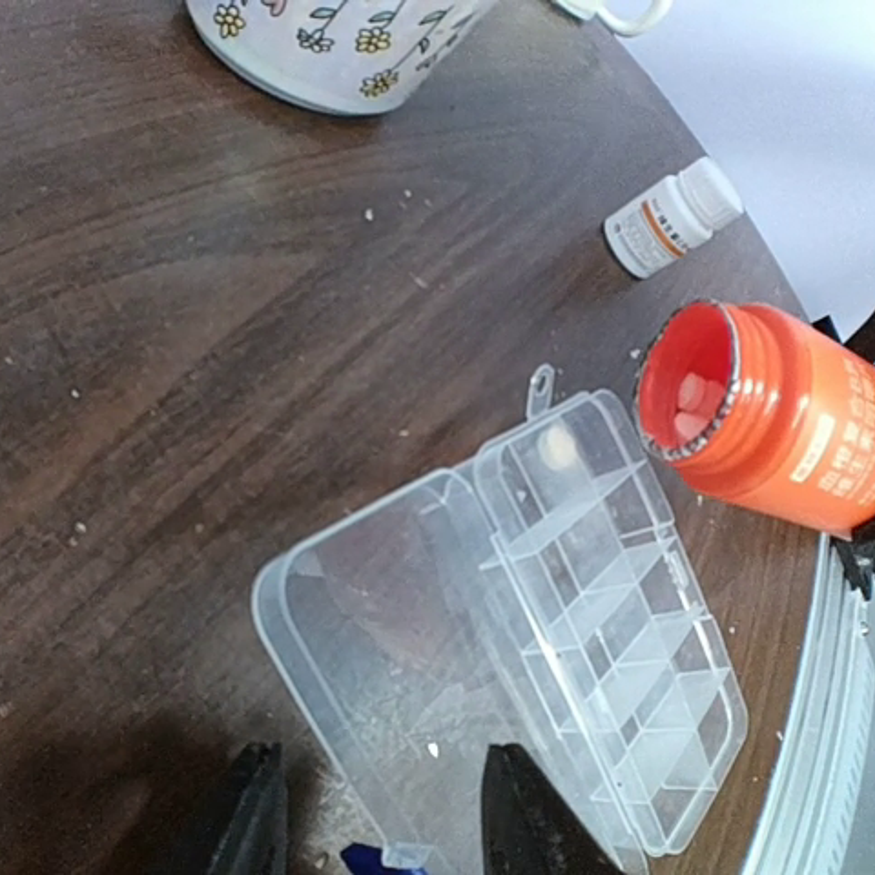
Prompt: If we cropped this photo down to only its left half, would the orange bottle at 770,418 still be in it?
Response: No.

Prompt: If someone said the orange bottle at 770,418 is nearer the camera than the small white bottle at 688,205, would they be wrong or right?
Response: Right.

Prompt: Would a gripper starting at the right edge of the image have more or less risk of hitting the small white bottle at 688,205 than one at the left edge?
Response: More.

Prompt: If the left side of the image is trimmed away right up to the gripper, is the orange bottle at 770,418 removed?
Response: No.

